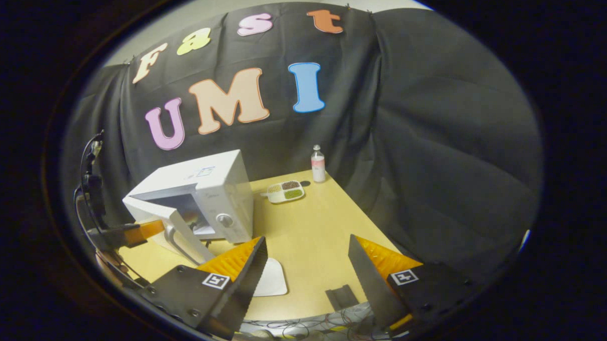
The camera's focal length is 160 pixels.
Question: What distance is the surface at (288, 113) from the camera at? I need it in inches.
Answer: approximately 28.5 inches

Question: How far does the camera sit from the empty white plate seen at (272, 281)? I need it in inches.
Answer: approximately 11.3 inches

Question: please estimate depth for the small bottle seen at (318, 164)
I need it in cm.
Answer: approximately 69.7 centimetres

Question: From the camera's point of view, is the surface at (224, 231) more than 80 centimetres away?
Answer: no

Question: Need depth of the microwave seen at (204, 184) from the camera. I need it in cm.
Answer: approximately 32.5 centimetres

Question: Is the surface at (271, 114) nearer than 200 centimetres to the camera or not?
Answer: yes

